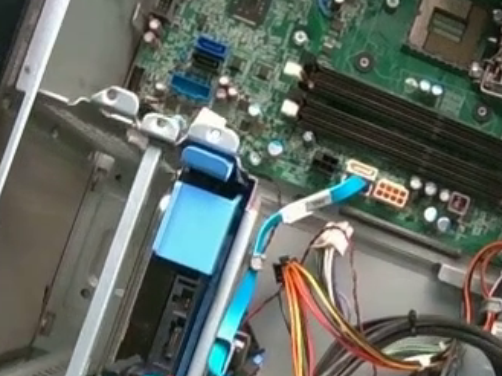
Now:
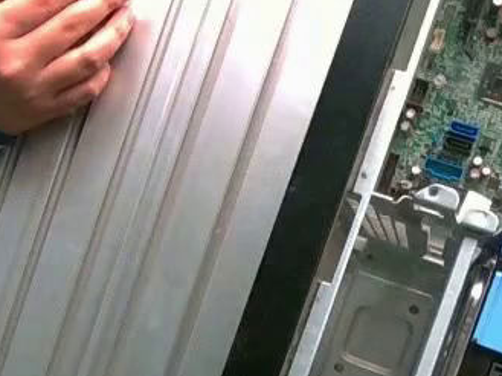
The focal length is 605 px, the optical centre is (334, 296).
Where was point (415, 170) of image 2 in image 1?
[160, 86]
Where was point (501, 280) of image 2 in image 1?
[181, 190]
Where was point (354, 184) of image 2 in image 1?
[17, 79]
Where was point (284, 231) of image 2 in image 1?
out of view
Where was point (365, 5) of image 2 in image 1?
out of view
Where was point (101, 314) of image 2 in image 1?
out of view
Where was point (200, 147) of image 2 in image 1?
out of view
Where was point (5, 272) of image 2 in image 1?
out of view
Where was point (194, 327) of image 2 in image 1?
out of view
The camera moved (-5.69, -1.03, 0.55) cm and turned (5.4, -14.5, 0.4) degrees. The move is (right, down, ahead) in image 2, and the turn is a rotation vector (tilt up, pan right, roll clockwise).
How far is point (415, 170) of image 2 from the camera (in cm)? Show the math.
Same point in image 1: (160, 86)
Lens distortion: small
With the camera's turn undone = (160, 86) rotated by (-5.4, 14.5, -0.4) degrees = (319, 156)
Shift in x = 319 - 415 = -96 px
Pixels from centre = 319 - 334 = -15 px
Depth = (focal length * move right - pixels from centre * move ahead) / shift = (605 * (-5.69) - (-15) * 0.55) / (-96) = (-3442.45 - (-8.25)) / (-96) = -3434.2 / (-96) = 35.8 cm
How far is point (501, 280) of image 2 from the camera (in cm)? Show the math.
Same point in image 1: (181, 190)
Lens distortion: small
With the camera's turn undone = (181, 190) rotated by (-5.4, 14.5, -0.4) degrees = (338, 251)
Shift in x = 338 - 501 = -163 px
Pixels from centre = 338 - 334 = 4 px
Depth = (focal length * move right - pixels from centre * move ahead) / shift = (605 * (-5.69) - 4 * 0.55) / (-163) = (-3442.45 - 2.2) / (-163) = -3444.65 / (-163) = 21.1 cm
